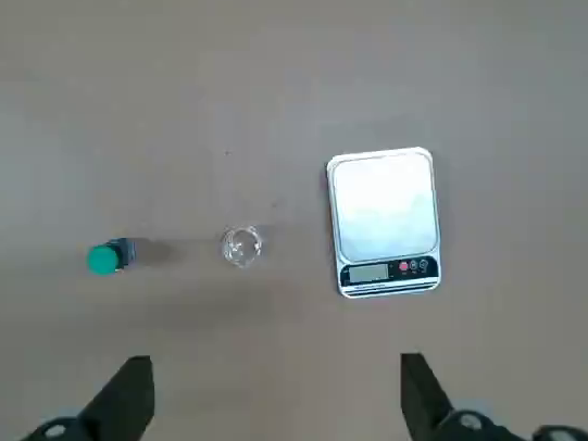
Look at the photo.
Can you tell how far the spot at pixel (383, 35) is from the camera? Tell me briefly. 0.579 m or so.
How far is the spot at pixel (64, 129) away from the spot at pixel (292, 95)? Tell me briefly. Approximately 0.325 m.
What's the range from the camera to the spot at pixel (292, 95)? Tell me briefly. The camera is 0.588 m from the spot at pixel (292, 95).
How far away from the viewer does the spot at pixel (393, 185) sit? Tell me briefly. Approximately 0.568 m.
